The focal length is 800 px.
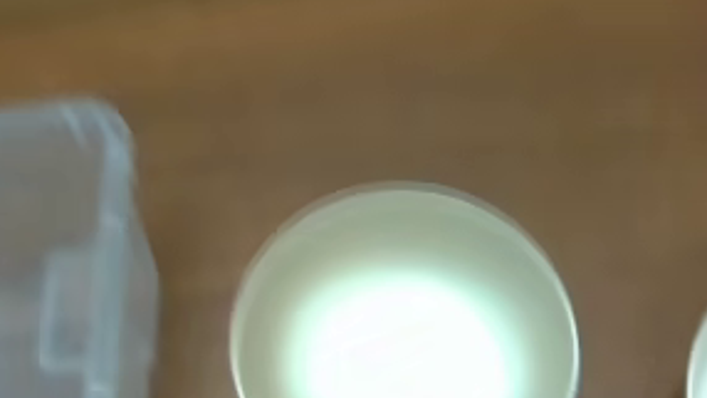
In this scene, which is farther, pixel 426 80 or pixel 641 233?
pixel 426 80

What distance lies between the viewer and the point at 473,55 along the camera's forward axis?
567 mm

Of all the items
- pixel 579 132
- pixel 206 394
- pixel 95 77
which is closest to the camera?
pixel 206 394

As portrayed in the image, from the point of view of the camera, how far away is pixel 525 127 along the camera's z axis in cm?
53.3

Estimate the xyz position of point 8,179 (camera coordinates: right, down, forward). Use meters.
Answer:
(-0.197, -0.011, 0.441)

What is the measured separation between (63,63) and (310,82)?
0.630 feet

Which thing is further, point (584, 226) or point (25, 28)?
point (25, 28)

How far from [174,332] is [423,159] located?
192mm

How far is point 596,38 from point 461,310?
0.741 ft

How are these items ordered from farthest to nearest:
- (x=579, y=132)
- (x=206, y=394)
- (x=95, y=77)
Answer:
(x=95, y=77) → (x=579, y=132) → (x=206, y=394)

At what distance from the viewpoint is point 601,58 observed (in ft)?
1.830

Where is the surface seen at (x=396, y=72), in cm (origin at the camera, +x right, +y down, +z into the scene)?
(2.9, -8.7, 56.3)

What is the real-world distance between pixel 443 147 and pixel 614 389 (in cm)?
17.9

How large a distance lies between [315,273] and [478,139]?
0.477ft

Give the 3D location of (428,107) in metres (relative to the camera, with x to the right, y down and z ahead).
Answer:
(0.049, -0.061, 0.546)

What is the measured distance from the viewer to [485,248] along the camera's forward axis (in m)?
0.442

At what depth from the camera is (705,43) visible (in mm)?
558

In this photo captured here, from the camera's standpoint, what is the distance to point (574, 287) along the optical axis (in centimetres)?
47.3

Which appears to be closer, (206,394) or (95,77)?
(206,394)

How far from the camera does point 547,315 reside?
0.424 m

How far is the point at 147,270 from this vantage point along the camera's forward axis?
47.5 centimetres

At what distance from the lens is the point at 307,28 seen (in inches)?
23.22

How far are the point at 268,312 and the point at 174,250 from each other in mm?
91
